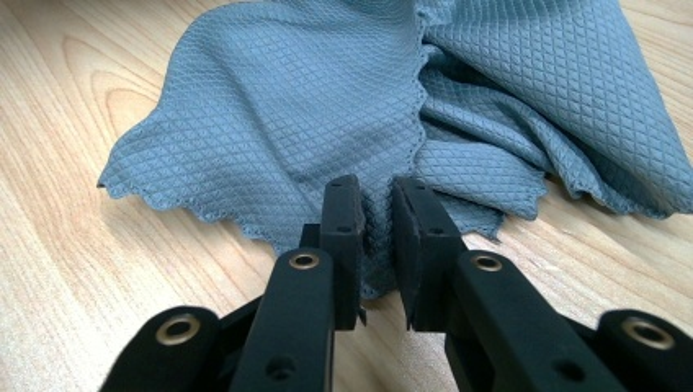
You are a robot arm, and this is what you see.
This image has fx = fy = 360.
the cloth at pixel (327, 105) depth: 11 centimetres.
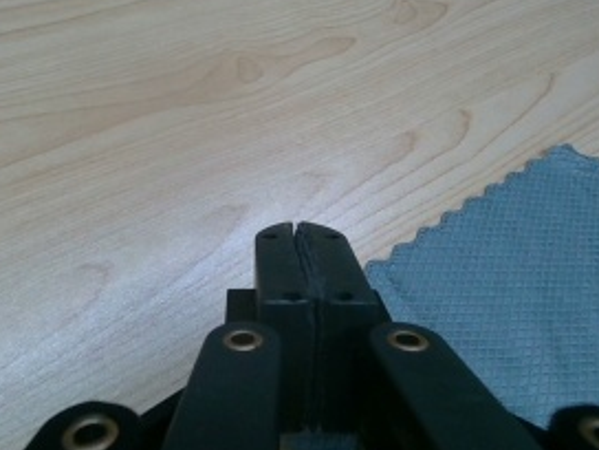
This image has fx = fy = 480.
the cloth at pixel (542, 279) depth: 18 centimetres.
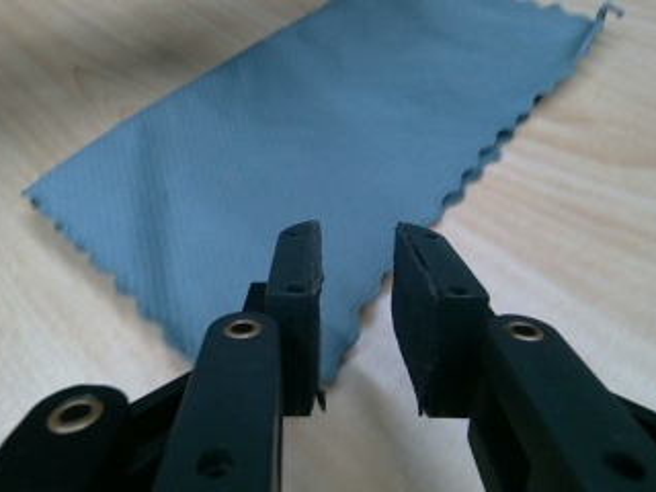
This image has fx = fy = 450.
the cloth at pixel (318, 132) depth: 18 centimetres.
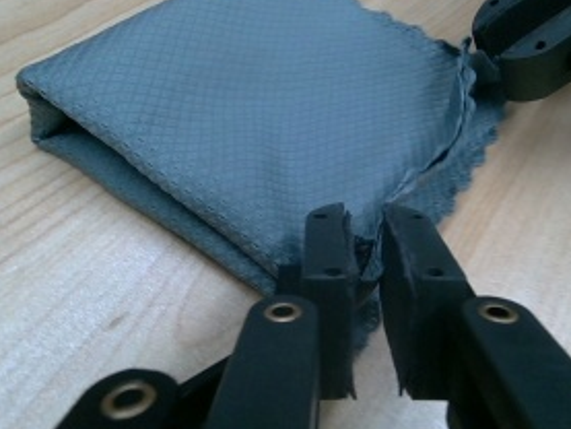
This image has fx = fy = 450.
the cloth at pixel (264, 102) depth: 13 centimetres.
